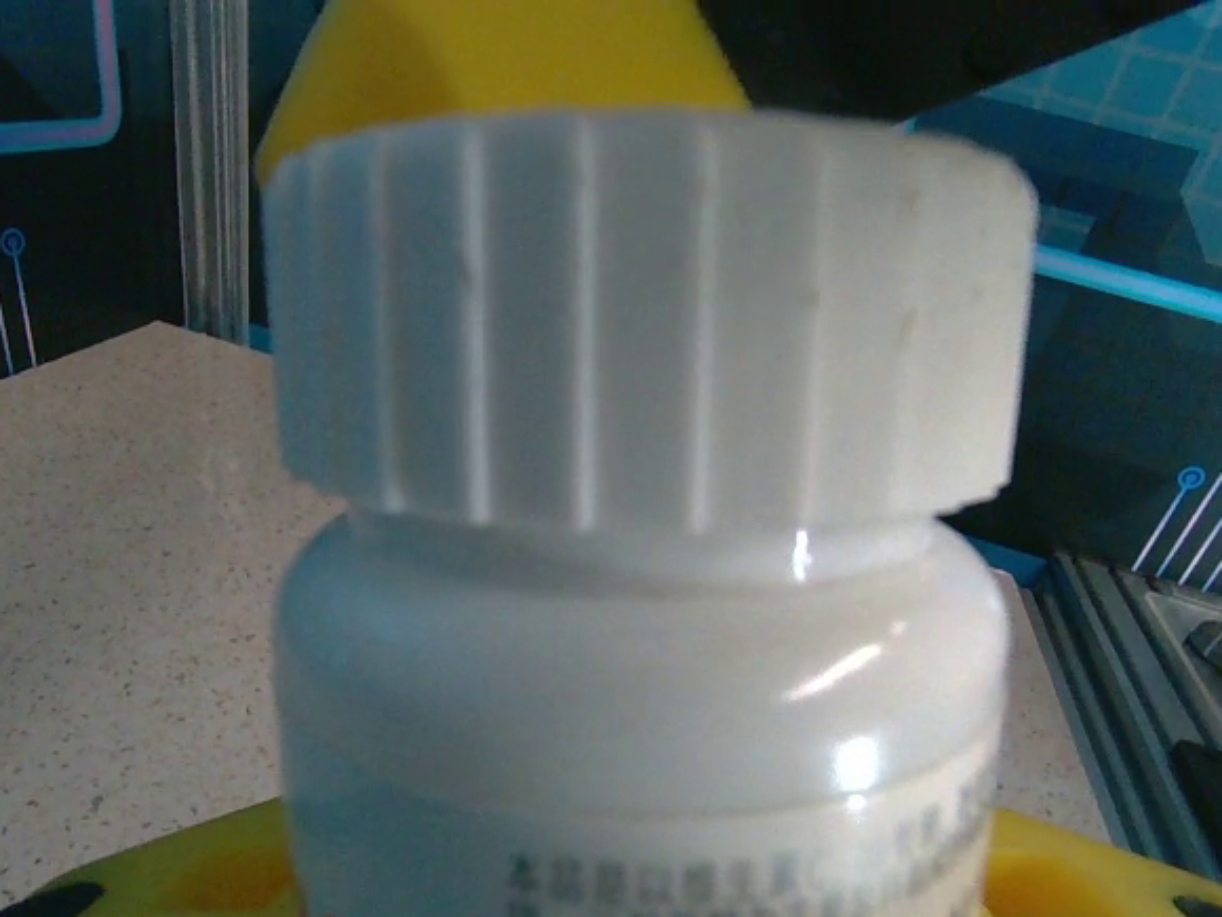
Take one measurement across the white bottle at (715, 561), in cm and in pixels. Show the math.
Physical size ≈ 5.1 cm
Edge pixels: (298, 561), (978, 561)
Size in pixels = 978 - 298 = 680 px
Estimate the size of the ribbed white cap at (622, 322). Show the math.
Physical size ≈ 5.4 cm
Edge pixels: (270, 322), (1025, 322)
Size in pixels = 1025 - 270 = 755 px
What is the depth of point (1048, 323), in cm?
57.3
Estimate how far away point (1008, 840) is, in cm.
7.5
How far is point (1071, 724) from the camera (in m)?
0.487
